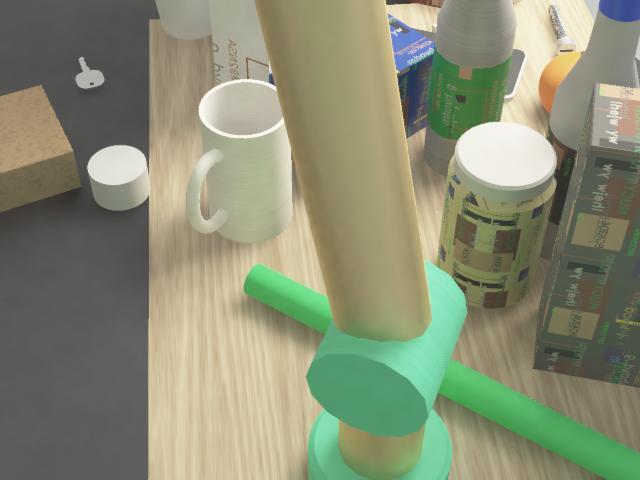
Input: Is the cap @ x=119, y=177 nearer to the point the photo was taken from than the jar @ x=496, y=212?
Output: No
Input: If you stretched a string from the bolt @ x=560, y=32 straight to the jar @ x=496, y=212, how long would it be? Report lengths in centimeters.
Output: 35.9 cm
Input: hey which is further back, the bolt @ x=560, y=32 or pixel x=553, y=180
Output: The bolt @ x=560, y=32
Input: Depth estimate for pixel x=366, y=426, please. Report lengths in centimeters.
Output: 57.2 cm
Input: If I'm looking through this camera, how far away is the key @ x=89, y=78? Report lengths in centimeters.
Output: 94.9 cm
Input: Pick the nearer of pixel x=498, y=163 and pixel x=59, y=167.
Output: Pixel x=498, y=163
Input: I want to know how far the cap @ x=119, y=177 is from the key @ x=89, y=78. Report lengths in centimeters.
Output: 16.9 cm
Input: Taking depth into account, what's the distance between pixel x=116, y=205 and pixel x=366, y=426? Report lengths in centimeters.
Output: 34.8 cm
